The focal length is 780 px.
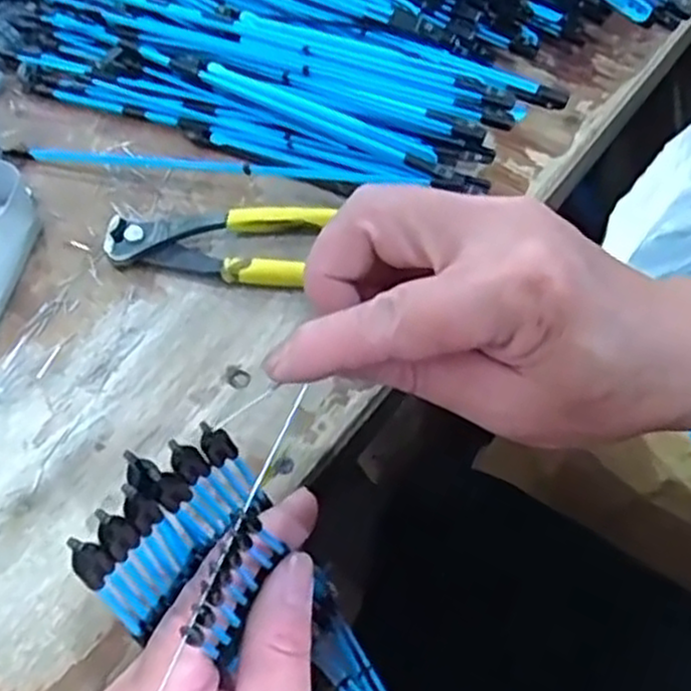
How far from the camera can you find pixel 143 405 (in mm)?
372

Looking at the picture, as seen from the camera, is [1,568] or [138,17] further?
[138,17]

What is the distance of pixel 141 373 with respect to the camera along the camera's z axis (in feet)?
1.253

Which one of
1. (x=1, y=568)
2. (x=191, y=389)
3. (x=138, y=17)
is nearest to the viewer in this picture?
(x=1, y=568)

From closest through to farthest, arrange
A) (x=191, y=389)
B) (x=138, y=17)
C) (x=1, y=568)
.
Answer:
(x=1, y=568), (x=191, y=389), (x=138, y=17)

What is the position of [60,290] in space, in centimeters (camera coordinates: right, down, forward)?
(-14.6, -3.0, 40.8)

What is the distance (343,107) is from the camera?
432mm

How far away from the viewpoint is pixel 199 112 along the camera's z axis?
45.8 centimetres

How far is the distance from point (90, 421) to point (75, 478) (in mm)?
28

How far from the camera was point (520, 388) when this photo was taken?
20.8cm

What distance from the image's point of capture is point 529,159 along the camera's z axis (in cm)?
45.0

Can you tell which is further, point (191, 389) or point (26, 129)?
point (26, 129)

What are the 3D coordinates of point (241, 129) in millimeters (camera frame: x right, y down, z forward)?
(-60, -128, 451)

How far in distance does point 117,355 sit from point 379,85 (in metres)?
0.201

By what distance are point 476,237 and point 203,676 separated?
141 millimetres

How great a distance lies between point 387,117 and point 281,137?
0.063 m

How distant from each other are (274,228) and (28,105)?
191 mm

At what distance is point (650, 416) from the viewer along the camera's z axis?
0.215m

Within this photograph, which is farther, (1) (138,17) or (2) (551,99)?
(1) (138,17)

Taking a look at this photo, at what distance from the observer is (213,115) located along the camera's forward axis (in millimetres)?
456

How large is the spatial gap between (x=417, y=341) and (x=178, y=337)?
0.717 ft

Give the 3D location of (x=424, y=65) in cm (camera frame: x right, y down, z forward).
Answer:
(4.4, -15.4, 41.7)

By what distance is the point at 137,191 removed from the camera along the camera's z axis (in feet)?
1.456
